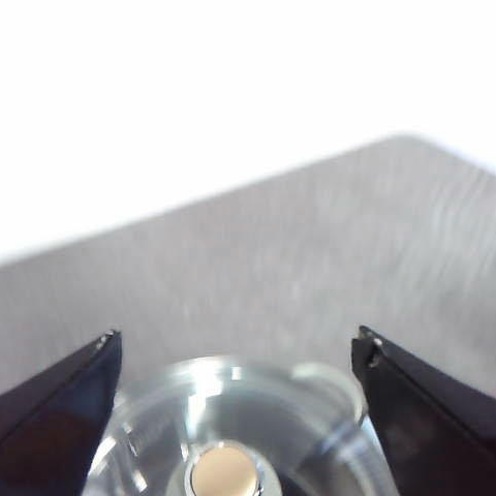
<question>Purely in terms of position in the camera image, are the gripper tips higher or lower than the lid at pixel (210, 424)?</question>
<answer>In the camera image, the gripper tips appear higher than the lid at pixel (210, 424).</answer>
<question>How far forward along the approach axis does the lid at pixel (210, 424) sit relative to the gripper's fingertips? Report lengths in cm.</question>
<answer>19.2 cm in the pointing direction.</answer>
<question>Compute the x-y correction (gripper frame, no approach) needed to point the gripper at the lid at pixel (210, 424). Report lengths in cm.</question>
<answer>Go 2.3 cm to the left and 19.5 cm down.</answer>
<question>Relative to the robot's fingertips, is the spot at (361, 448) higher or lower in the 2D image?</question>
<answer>In the 2D image, the spot at (361, 448) appears lower than the robot's fingertips.</answer>
